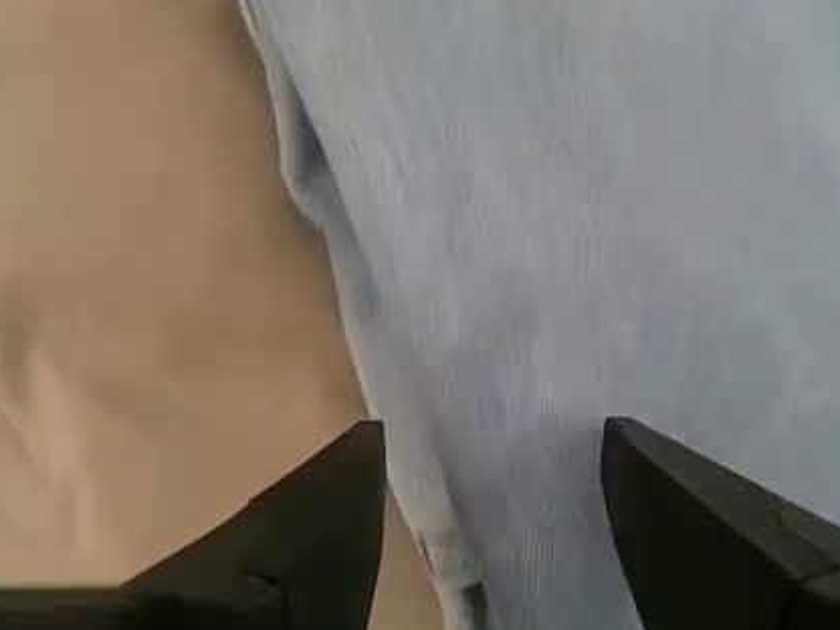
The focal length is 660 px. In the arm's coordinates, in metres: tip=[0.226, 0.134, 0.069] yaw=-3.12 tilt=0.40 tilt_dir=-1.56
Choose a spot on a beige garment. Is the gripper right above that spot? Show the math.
Beige garment: at (67, 320)
Spot straight below the gripper: (501, 447)
Error right in the image: about -0.089 m
Error up in the image: about 0.024 m
Image right, in the arm's axes = (cos(yaw), sin(yaw)) = (cos(-3.12), sin(-3.12)) = (-1.000, -0.022)
Image up, in the arm's axes = (-sin(yaw), cos(yaw)) = (0.022, -1.000)
Move = error right * image right + error up * image up = -0.089 * (-1.000, -0.022) + 0.024 * (0.022, -1.000) = (0.090, -0.022) m
New position = tip + move = (0.226, 0.134) + (0.090, -0.022) = (0.316, 0.112) m
Distance to move = sqrt(0.090^2 + (-0.022)^2) = 0.093 m
Lined up (within 0.02 m)? 0.093 >= 0.02, so no
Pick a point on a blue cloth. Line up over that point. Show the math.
Blue cloth: at (695, 198)
Spot straight below the gripper: (501, 447)
Error right in the image: about 0.037 m
Error up in the image: about 0.047 m
Image right, in the arm's axes = (cos(yaw), sin(yaw)) = (cos(-3.12), sin(-3.12)) = (-1.000, -0.022)
Image up, in the arm's axes = (-sin(yaw), cos(yaw)) = (0.022, -1.000)
Move = error right * image right + error up * image up = 0.037 * (-1.000, -0.022) + 0.047 * (0.022, -1.000) = (-0.036, -0.048) m
New position = tip + move = (0.226, 0.134) + (-0.036, -0.048) = (0.190, 0.086) m
Distance to move = sqrt((-0.036)^2 + (-0.048)^2) = 0.060 m
Lined up to begin with (within 0.02 m)? 0.060 >= 0.02, so no
